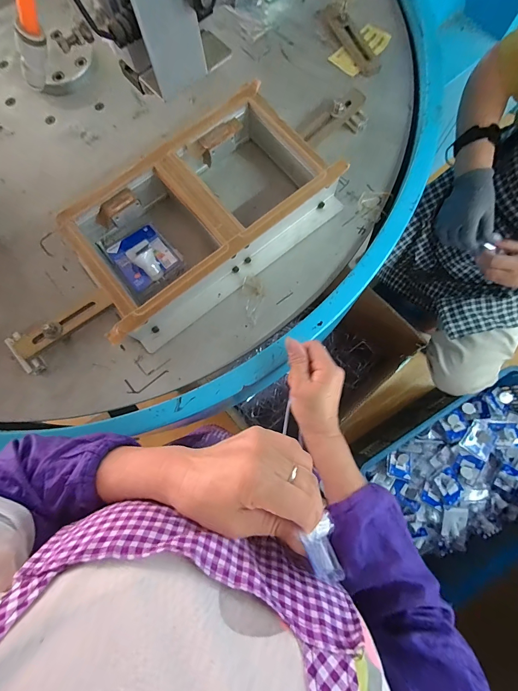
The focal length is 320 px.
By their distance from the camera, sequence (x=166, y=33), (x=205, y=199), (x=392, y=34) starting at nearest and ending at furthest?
1. (x=166, y=33)
2. (x=205, y=199)
3. (x=392, y=34)

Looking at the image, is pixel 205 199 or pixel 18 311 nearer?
pixel 205 199

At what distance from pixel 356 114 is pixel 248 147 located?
176 millimetres

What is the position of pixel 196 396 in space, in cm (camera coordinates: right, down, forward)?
(-8.0, 6.5, 40.7)

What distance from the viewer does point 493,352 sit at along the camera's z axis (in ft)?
2.512

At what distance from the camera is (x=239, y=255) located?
0.460 meters

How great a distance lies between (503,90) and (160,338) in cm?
74.2

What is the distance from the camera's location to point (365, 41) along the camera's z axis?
0.539m

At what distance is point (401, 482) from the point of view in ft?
3.458

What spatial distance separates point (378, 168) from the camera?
0.498 metres

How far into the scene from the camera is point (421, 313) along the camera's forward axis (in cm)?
117.2

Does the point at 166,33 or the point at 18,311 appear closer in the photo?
the point at 166,33

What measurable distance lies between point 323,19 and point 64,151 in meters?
0.508

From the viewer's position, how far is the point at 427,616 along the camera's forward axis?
0.283 meters

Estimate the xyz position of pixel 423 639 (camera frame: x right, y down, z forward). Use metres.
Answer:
(0.137, 0.245, 0.265)

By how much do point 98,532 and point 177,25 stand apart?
340mm

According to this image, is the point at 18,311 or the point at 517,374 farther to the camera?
the point at 517,374

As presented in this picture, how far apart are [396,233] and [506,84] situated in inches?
16.52

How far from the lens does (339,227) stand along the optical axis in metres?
0.476

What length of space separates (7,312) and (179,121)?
1.365ft

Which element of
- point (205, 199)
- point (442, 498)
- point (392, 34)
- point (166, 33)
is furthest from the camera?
point (442, 498)

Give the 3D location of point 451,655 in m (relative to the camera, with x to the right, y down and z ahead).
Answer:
(0.159, 0.256, 0.261)

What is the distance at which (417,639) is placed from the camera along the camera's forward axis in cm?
26.4
